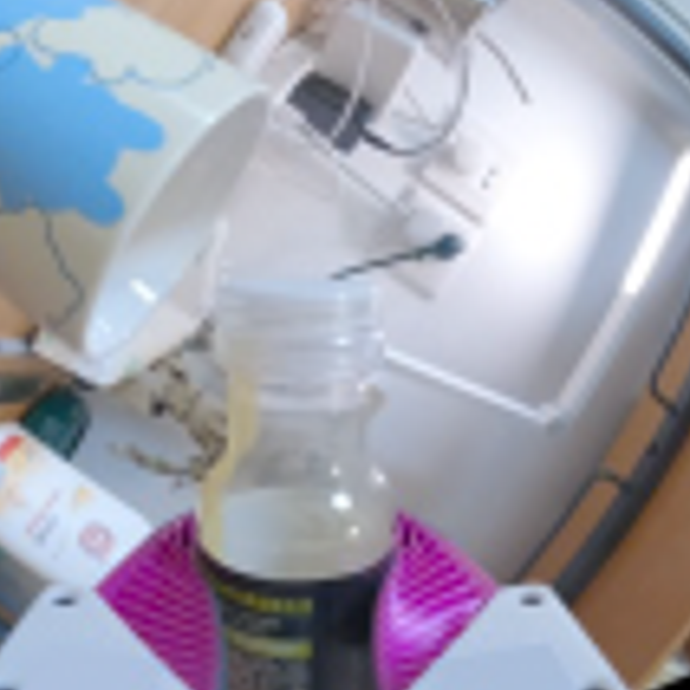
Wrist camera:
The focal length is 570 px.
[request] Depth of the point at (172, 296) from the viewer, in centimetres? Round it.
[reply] 33 centimetres
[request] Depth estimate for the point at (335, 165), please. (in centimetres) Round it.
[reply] 54 centimetres
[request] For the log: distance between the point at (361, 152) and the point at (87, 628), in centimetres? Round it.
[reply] 52 centimetres
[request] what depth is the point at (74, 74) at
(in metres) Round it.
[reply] 0.09 metres
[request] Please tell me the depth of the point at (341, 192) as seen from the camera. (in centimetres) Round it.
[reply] 55 centimetres
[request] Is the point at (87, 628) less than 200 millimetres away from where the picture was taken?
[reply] yes
